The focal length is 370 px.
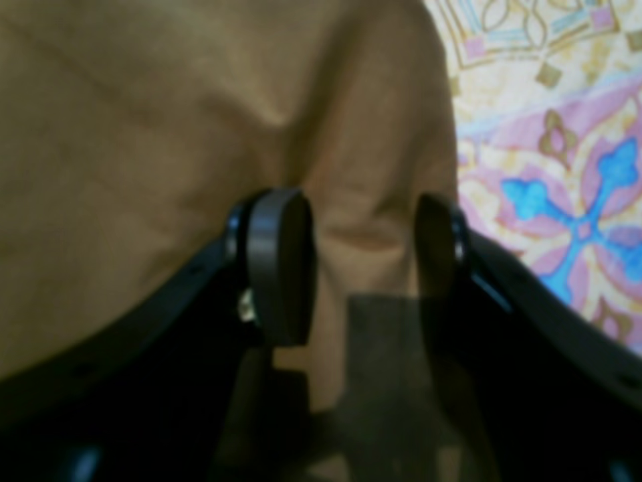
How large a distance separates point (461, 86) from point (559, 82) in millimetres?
33

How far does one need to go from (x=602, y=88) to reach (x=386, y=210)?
0.289 feet

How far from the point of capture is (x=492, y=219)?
0.12 m

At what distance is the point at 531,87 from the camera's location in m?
0.12

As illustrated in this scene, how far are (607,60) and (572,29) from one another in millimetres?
16

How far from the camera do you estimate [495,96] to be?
0.391 ft

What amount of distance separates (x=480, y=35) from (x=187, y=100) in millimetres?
99

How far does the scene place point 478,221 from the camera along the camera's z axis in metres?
0.12

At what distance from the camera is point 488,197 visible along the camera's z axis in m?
0.12

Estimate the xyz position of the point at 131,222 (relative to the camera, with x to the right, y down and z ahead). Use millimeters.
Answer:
(-57, -6, 117)

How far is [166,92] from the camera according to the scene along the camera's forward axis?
4.57 inches

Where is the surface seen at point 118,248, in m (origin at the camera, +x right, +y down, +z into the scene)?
(-0.061, 0.002, 0.116)

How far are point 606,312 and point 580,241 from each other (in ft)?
0.08

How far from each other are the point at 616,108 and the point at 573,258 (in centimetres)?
5.3

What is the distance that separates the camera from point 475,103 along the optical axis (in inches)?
4.71

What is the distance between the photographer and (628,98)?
11.5 centimetres

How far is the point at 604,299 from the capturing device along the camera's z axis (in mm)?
112

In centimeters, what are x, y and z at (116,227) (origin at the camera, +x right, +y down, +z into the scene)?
(-6.2, -0.4, 11.7)
